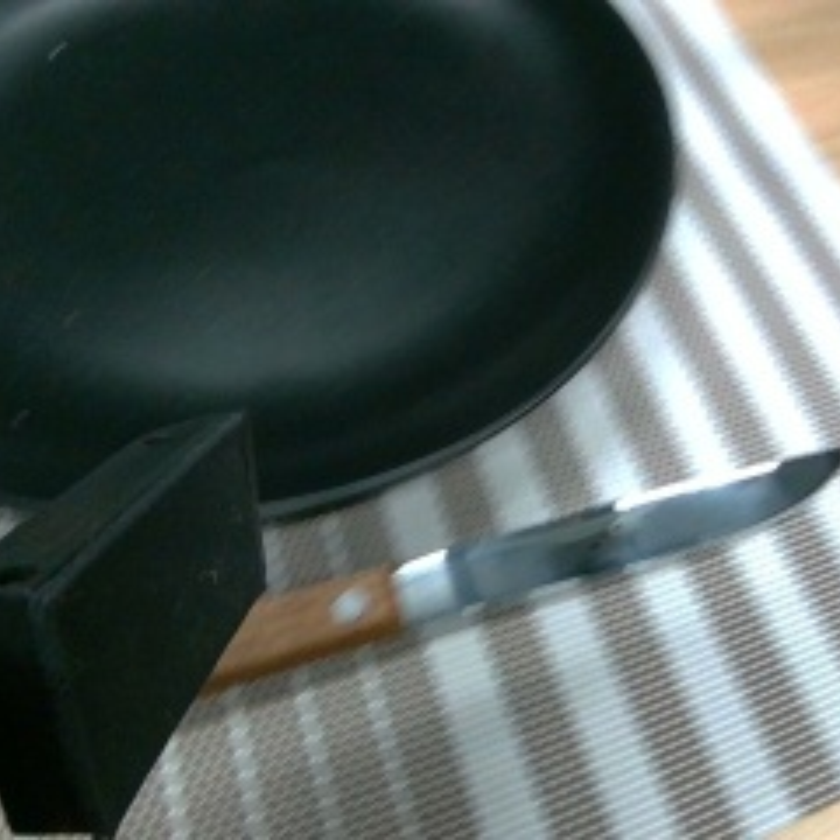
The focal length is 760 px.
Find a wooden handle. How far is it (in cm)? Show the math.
Location: (330, 617)
Endpoints: (285, 595), (305, 659)
Apparent span = √((305 − 285)² + (659 − 595)²) = 67 px
True span ≈ 1.3 cm
Distance = focal length × true span ÷ apparent span = 760 × 1.3 ÷ 67 = 14.7 cm
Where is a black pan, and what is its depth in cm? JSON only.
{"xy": [166, 211], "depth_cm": 19.2}
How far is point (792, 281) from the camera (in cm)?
20.5
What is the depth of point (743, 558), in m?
0.17
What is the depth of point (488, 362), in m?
0.17
